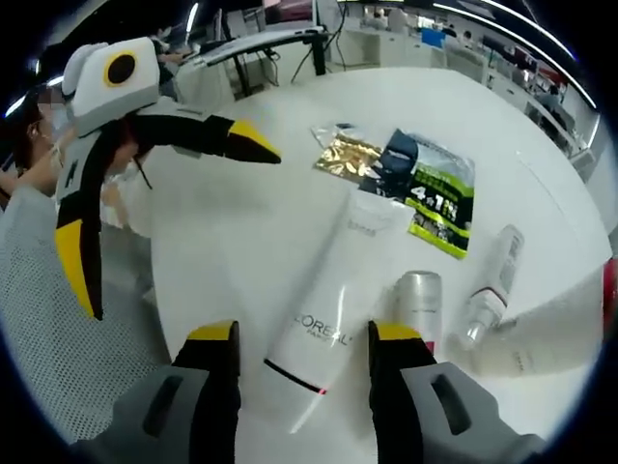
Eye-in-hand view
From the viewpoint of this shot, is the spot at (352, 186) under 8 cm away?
No
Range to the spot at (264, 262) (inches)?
Approx. 6.3 in
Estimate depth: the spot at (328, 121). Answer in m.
Approx. 0.262 m
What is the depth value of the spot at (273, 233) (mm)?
Approx. 174 mm
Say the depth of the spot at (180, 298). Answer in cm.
Approx. 15.1 cm
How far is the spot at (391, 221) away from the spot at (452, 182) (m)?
Approx. 0.107 m
